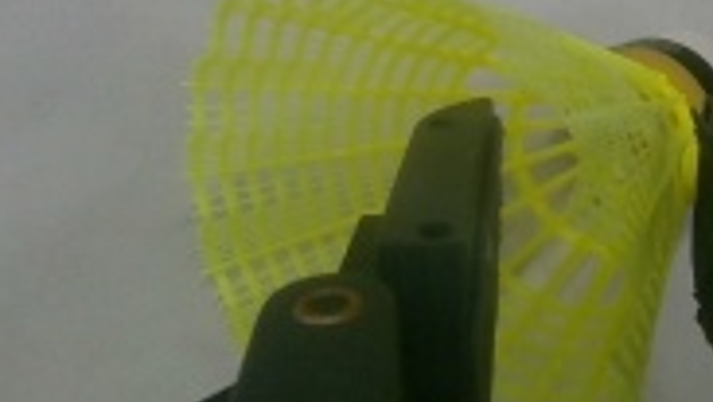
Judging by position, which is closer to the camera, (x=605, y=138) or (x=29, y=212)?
(x=605, y=138)

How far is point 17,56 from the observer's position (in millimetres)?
127

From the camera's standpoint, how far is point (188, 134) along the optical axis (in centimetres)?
12.0

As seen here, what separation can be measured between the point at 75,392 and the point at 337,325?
57 mm

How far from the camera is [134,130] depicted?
4.98 inches

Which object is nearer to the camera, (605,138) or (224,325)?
(605,138)

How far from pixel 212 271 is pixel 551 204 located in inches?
1.75

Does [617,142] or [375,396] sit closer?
[375,396]

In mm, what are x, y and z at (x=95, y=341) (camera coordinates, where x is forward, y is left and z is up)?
(116, 32, -17)

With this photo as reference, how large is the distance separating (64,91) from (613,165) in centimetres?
7.8

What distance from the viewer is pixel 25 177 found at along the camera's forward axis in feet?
0.398

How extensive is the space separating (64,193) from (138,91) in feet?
0.058

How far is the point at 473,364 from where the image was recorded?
0.237 feet

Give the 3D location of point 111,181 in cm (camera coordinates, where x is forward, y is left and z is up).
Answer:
(12.3, 3.3, 0.3)

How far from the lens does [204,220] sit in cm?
11.5

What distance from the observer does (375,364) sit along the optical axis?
0.209 feet

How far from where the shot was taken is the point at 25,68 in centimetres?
12.7

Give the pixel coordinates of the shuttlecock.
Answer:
(582,169)
